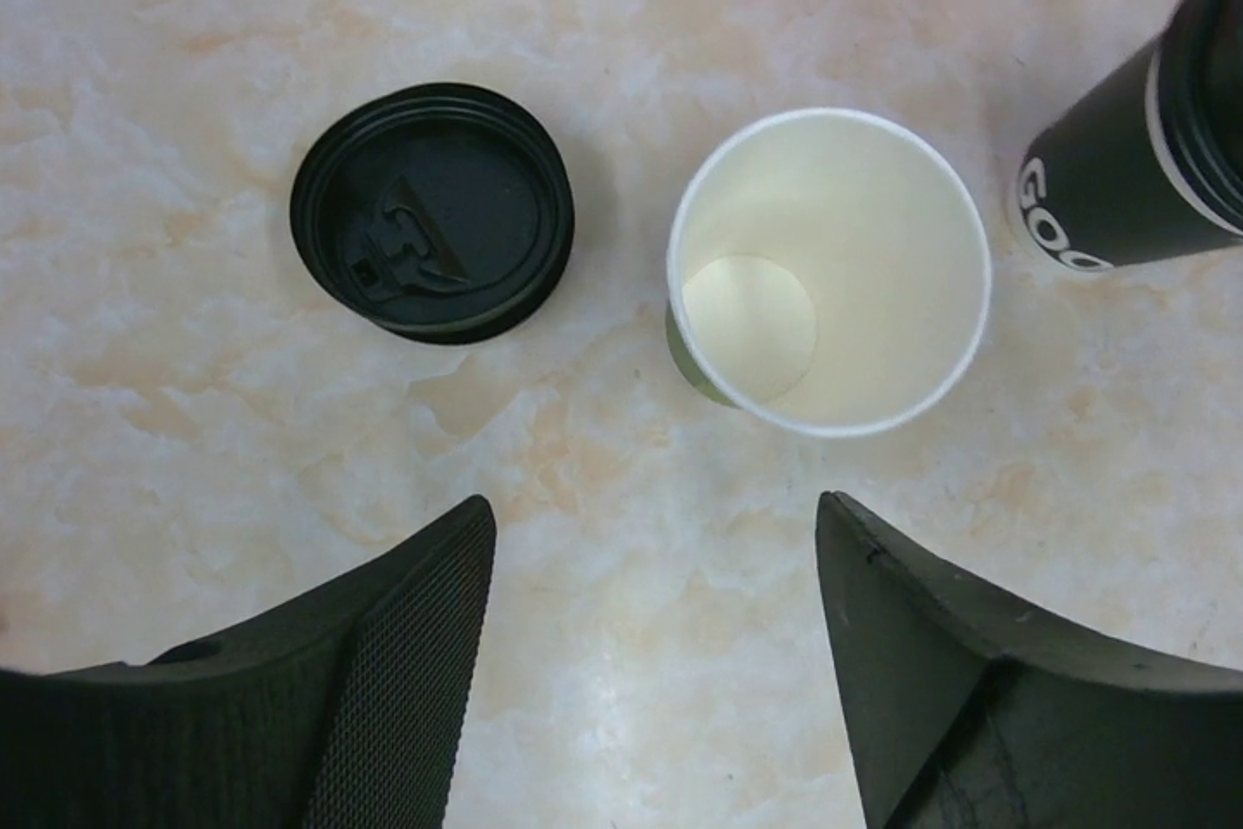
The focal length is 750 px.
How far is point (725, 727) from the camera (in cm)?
30.0
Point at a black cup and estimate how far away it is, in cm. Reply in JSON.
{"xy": [1209, 154], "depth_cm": 21.1}
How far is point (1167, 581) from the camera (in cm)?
32.4
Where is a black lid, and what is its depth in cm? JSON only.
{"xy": [430, 194], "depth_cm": 26.6}
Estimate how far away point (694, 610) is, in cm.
30.1
